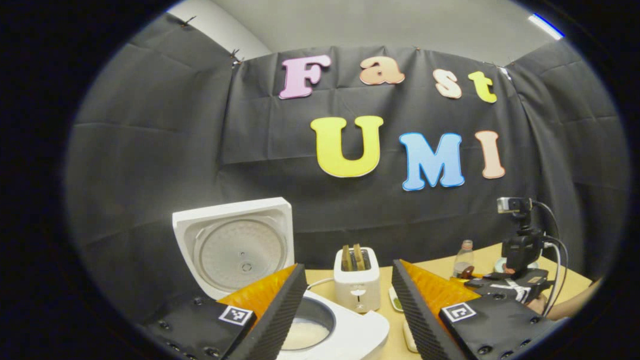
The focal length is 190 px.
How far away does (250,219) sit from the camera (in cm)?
34.7

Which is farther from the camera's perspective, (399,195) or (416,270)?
(399,195)

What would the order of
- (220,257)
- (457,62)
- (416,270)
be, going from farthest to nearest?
(457,62) > (220,257) > (416,270)

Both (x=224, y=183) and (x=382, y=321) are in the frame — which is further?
(x=224, y=183)

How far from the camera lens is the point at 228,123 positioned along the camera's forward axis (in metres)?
0.950

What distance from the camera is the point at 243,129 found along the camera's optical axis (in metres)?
0.941

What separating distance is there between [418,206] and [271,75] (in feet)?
3.765

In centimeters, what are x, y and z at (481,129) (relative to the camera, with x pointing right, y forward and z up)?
(91.9, 76.2, 34.9)

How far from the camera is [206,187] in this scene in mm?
839

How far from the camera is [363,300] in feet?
1.396

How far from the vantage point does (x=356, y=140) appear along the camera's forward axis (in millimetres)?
881

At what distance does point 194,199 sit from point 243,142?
0.413 metres

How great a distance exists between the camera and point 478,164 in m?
0.762

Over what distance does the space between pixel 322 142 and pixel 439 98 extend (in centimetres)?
71.2

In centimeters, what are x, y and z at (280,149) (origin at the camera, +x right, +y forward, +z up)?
(-20.0, 91.8, 17.1)

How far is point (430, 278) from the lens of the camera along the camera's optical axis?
95mm

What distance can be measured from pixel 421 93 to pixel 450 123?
0.243m

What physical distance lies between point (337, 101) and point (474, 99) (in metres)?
0.854

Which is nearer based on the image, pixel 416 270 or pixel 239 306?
pixel 239 306

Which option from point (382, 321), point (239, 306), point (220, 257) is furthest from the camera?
point (220, 257)

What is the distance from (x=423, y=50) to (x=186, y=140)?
146.7cm

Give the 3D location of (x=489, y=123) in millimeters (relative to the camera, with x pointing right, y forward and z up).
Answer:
(995, 751, 401)

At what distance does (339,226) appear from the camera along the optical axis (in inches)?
34.85
